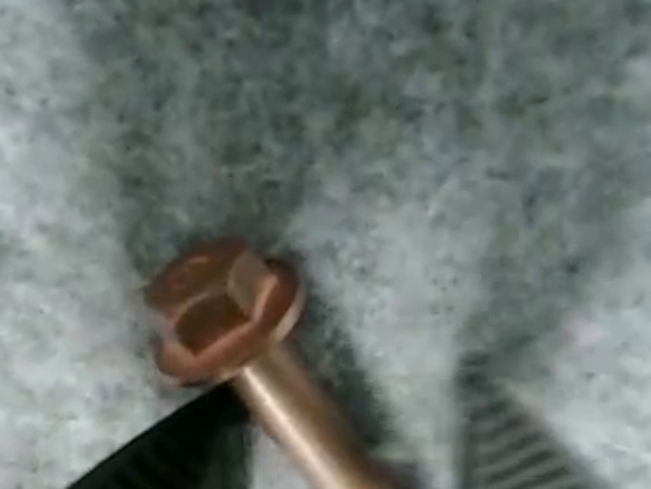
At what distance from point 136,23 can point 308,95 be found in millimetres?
24

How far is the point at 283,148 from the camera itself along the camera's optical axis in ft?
0.389

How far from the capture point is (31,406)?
126 millimetres

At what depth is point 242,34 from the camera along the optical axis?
113 millimetres

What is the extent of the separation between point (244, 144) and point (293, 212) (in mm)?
12

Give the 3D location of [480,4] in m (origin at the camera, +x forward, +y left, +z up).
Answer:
(0.116, -0.020, 0.032)

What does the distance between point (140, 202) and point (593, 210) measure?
2.57 inches

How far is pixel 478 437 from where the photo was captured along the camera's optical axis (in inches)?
4.37

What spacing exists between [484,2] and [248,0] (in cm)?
3.1

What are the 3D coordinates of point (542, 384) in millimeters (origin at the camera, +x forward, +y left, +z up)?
(135, -34, -22)

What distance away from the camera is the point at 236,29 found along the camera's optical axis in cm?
11.3

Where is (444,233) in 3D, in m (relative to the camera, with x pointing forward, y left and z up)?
(0.125, -0.017, 0.002)

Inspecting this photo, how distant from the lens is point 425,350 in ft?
0.429

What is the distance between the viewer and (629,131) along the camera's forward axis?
123mm

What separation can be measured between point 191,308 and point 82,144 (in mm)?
27

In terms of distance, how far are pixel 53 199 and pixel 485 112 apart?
61mm

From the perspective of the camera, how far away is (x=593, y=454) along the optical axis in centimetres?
14.0

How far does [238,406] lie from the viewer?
124 millimetres
